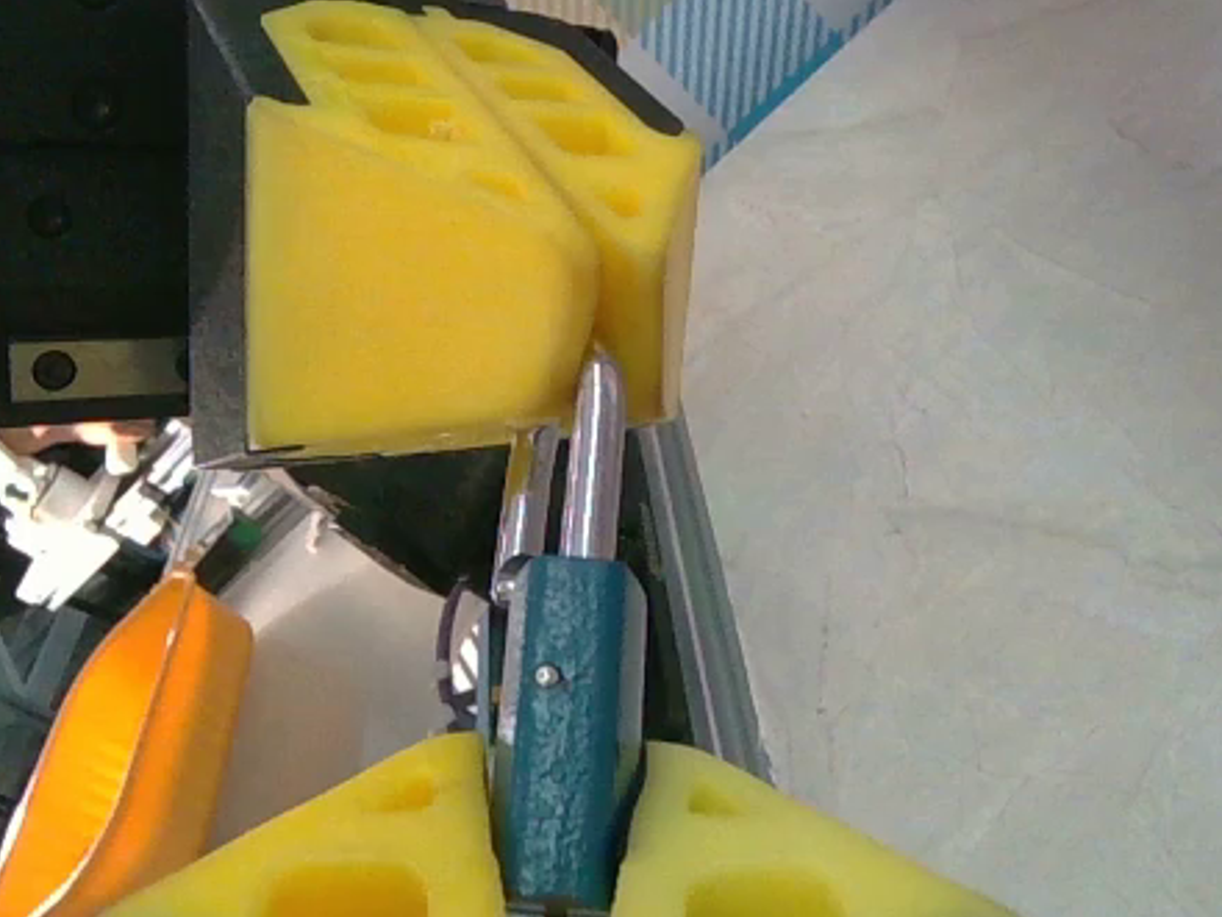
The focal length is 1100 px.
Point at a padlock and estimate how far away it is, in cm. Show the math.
Pixel: (579, 618)
Edge pixels: (563, 913), (590, 360)
Span in pixels = sqrt((590 - 563)**2 + (913 - 360)**2) = 554 px
Real span ~ 4.3 cm
Depth = focal length * real span / span in pixels = 1100 * 4.3 / 554 = 8.5 cm
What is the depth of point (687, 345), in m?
0.554
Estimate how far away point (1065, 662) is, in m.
0.298
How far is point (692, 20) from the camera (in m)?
0.653
